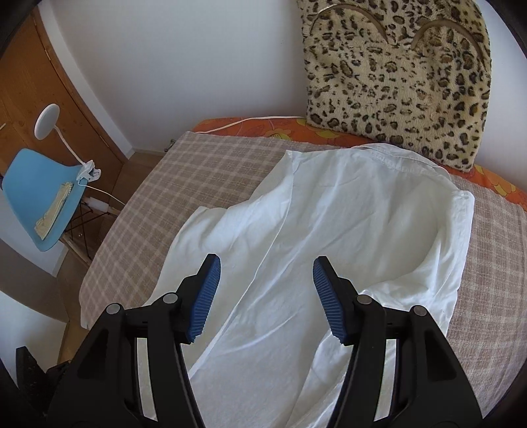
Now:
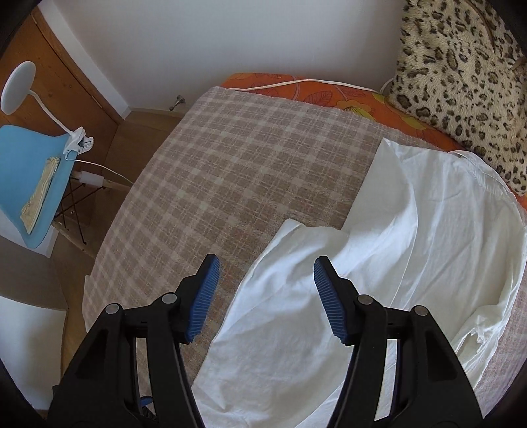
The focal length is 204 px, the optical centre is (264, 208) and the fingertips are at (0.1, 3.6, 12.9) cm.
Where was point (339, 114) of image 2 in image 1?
[262, 140]
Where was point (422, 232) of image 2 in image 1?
[308, 211]
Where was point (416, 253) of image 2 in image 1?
[299, 226]
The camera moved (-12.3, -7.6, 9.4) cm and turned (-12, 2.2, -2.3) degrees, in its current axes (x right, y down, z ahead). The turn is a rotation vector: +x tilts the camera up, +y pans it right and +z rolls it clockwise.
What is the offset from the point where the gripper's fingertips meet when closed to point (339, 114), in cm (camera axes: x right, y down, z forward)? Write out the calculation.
In image 1: (262, 140)
Lens distortion: too large to triangulate
Depth ≈ 26.5 cm
Right of the camera ≈ 11.1 cm
Down from the camera ≈ -13.9 cm
From the fingertips = (right, down, depth) − fingertips = (11.1, -13.9, 26.5) − (0.1, 3.6, 12.9) = (11.0, -17.5, 13.6) cm
Is that point where the fingertips would close? no
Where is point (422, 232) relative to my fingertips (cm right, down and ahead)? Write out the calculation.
In image 1: (308, 211)
Lens distortion: too large to triangulate
Depth ≈ 17.2 cm
Right of the camera ≈ 17.4 cm
Down from the camera ≈ 2.7 cm
From the fingertips = (right, down, depth) − fingertips = (17.4, 2.7, 17.2) − (0.1, 3.6, 12.9) = (17.3, -0.9, 4.3) cm
Is that point where the fingertips would close? no
